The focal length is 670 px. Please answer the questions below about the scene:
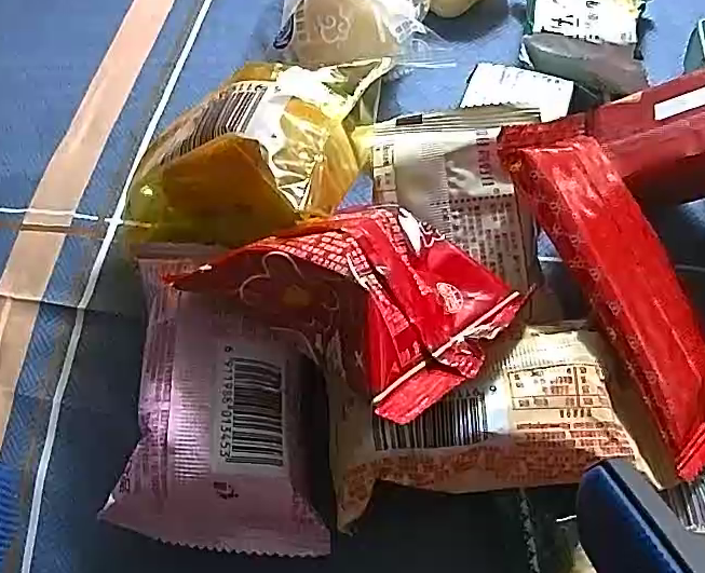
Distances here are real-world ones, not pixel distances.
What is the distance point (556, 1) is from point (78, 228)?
231 millimetres

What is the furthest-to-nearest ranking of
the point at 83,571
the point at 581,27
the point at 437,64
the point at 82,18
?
the point at 82,18 → the point at 437,64 → the point at 581,27 → the point at 83,571

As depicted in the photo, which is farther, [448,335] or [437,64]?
[437,64]

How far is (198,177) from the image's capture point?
0.659 feet

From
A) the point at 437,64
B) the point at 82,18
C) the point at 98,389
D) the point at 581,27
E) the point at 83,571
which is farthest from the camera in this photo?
the point at 82,18

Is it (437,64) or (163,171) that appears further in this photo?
(437,64)

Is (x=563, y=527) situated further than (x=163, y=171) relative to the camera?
No

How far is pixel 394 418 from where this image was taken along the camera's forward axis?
0.475 feet

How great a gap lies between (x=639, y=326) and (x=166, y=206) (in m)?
0.156

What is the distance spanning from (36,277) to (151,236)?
0.199 ft

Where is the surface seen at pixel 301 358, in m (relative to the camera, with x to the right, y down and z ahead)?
(-0.015, 0.022, 0.202)

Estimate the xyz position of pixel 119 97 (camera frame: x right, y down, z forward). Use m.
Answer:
(-0.110, -0.090, 0.295)

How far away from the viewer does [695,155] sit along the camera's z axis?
0.202 meters

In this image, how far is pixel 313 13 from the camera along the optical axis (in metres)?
0.249

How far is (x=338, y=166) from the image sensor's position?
200mm

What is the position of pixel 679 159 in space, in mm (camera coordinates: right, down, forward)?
(114, -43, 208)

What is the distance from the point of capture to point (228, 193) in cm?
19.7

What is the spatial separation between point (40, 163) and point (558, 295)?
9.02 inches

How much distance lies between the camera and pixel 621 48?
255mm

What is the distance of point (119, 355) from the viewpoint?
229 mm

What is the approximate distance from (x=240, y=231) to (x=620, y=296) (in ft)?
0.384

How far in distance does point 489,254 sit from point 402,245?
42 mm

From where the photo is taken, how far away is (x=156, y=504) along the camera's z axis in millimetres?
174
